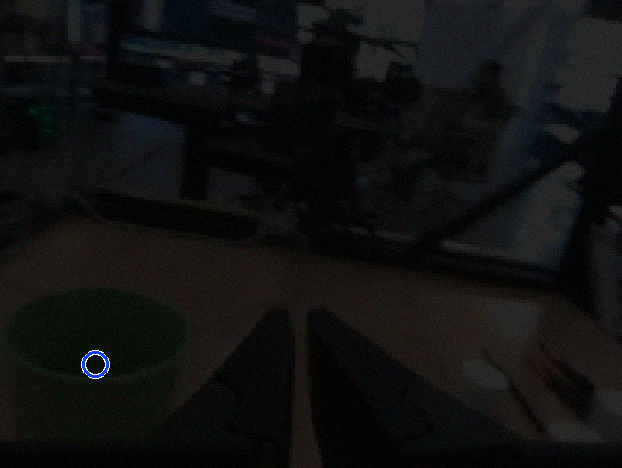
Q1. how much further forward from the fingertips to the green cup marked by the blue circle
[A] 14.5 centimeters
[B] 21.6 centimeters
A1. [A] 14.5 centimeters

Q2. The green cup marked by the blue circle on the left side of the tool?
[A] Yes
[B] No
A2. [A] Yes

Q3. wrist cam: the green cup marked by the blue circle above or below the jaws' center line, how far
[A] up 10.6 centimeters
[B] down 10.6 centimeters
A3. [B] down 10.6 centimeters

